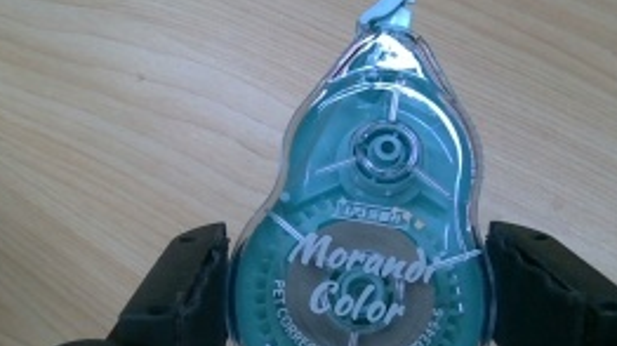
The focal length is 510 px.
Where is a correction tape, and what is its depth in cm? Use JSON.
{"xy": [363, 316], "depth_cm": 8.5}
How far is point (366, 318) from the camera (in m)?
0.085
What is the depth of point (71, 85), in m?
0.231
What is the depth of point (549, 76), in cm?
23.3
